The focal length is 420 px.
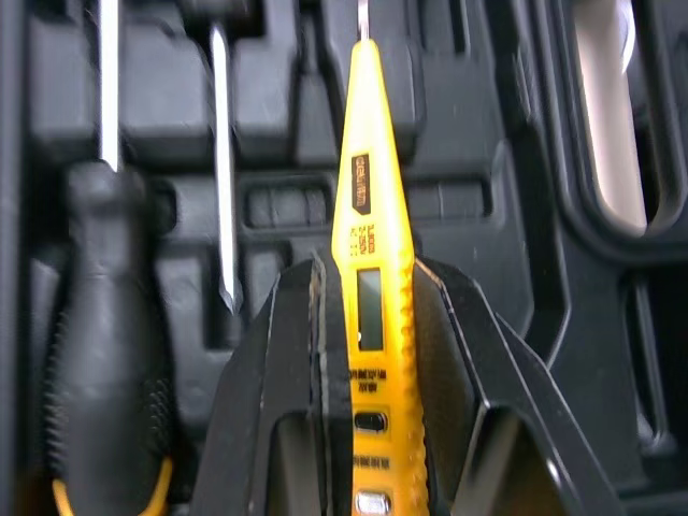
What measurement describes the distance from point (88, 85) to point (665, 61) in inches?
6.03

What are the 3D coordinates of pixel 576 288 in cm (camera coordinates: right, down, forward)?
(6.3, 0.9, 11.4)

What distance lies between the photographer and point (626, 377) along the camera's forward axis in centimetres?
11.6

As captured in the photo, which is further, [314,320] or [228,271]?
[228,271]

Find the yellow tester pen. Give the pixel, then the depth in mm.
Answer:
(364, 184), 100 mm

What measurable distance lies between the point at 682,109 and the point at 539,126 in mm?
38

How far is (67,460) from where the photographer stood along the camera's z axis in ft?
0.297

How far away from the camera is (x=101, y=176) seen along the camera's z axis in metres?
0.100

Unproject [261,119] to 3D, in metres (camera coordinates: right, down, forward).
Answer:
(-0.020, -0.034, 0.108)

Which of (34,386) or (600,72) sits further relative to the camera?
(600,72)

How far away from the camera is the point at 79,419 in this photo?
0.091 metres

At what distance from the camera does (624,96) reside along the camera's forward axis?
0.424 feet

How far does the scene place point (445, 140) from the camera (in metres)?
0.127

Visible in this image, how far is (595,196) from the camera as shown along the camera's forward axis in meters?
0.108

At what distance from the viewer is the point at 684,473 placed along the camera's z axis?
0.120 metres

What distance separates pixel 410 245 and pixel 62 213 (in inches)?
3.47

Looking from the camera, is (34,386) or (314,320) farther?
(34,386)

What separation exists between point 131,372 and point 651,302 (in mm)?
145
